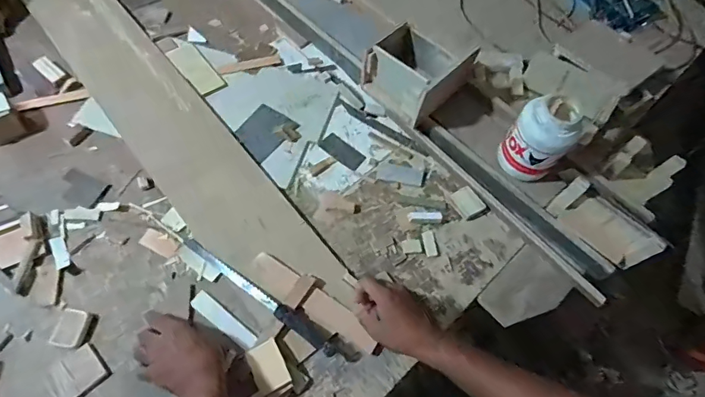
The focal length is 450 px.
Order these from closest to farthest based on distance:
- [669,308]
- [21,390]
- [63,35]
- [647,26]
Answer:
[21,390], [63,35], [647,26], [669,308]

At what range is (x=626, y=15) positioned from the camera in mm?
1031

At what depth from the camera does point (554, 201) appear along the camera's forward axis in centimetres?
77.4

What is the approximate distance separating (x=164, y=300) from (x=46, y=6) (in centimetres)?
71.1

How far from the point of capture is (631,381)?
5.053 feet

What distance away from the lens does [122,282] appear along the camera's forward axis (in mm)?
718

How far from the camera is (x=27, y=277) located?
2.311ft

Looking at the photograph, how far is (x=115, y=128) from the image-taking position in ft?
2.755

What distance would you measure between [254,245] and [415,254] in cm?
27.1

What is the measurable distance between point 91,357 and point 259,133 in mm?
457

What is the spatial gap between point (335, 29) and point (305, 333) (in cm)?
63.9

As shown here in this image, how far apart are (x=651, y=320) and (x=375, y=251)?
129.6cm

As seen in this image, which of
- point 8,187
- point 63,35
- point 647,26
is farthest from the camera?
point 647,26

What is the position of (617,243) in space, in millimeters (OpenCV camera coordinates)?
(430, 73, 730)

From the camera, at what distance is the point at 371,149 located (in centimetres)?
85.9

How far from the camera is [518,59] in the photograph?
964 mm

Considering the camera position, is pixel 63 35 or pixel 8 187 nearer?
pixel 8 187

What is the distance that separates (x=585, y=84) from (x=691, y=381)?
1162 millimetres

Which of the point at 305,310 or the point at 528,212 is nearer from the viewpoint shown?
the point at 305,310

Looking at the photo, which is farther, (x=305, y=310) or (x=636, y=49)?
(x=636, y=49)

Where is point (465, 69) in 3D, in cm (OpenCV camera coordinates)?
(21.2, -24.2, 84.3)

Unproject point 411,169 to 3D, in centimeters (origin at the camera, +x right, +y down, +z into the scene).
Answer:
(11.0, -5.4, 83.6)

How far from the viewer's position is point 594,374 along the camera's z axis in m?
1.215
